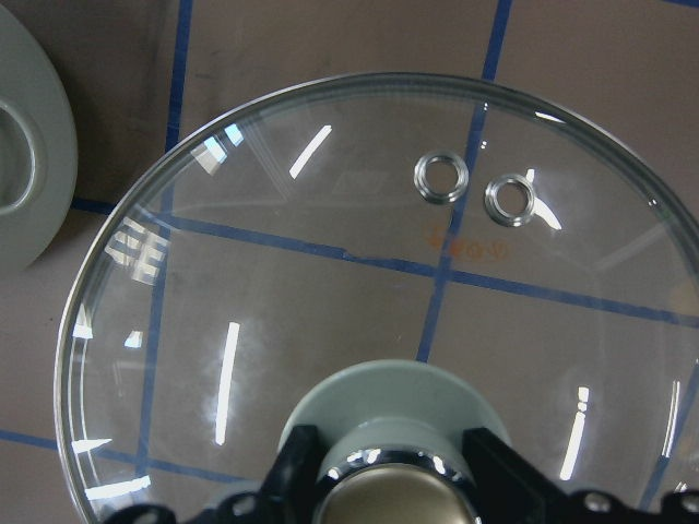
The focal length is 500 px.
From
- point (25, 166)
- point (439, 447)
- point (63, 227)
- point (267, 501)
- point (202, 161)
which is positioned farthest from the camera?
point (63, 227)

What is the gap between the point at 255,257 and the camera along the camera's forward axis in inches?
15.81

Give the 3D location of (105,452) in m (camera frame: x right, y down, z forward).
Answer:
(-0.102, 0.079, 0.204)

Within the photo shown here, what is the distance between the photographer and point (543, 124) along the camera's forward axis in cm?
17.1

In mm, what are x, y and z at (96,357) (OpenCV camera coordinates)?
(-98, 37, 190)

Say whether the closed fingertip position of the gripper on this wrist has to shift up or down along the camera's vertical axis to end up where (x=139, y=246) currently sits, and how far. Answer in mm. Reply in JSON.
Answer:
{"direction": "up", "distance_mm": 65}

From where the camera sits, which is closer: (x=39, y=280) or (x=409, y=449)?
(x=409, y=449)

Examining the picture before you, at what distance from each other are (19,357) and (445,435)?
18.26 inches

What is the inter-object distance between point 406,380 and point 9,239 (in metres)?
0.38

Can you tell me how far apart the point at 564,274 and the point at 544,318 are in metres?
0.04

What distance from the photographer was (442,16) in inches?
14.91

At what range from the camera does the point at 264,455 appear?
42.8 centimetres

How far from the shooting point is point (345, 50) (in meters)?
0.39

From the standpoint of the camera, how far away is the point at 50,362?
461mm

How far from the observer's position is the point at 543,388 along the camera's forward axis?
41.2 centimetres

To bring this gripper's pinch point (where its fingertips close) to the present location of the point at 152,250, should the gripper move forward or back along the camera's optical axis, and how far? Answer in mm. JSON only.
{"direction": "forward", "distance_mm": 54}

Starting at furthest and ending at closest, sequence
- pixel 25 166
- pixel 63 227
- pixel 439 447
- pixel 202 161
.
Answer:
1. pixel 63 227
2. pixel 25 166
3. pixel 202 161
4. pixel 439 447

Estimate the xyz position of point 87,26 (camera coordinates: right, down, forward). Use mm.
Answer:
(-209, -181, 391)

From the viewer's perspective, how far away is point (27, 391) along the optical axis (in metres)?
0.47

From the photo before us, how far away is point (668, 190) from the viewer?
0.586ft

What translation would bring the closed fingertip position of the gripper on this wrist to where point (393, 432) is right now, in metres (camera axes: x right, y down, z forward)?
(-0.001, -0.014, -0.026)

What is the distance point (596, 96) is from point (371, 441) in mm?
358

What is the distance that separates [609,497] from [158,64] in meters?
0.41

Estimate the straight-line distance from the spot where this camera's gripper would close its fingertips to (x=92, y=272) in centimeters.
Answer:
11.8

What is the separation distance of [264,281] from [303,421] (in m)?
0.27

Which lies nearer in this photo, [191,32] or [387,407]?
[387,407]
